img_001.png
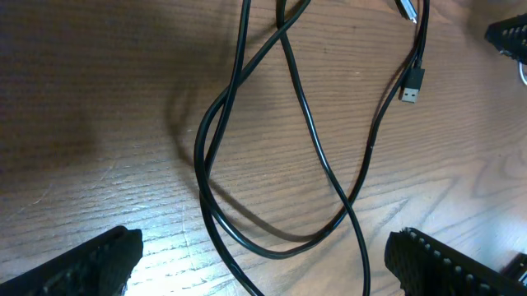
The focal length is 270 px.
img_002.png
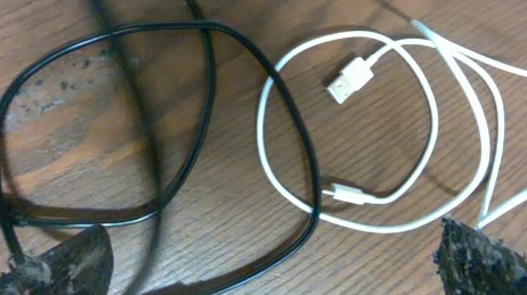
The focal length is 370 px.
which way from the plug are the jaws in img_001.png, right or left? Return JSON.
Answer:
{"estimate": "left"}
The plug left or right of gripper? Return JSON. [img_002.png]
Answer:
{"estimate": "right"}
